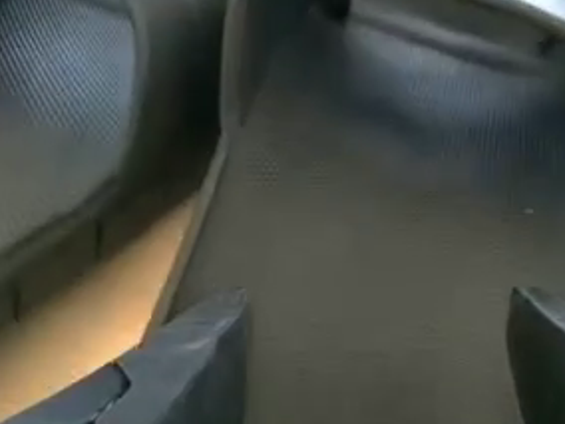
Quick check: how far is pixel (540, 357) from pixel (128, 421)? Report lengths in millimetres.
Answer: 59
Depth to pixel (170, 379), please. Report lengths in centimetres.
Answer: 7
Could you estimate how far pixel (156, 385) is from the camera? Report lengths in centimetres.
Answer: 7
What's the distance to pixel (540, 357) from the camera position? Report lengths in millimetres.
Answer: 91
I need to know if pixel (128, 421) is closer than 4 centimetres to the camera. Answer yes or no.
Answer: No.
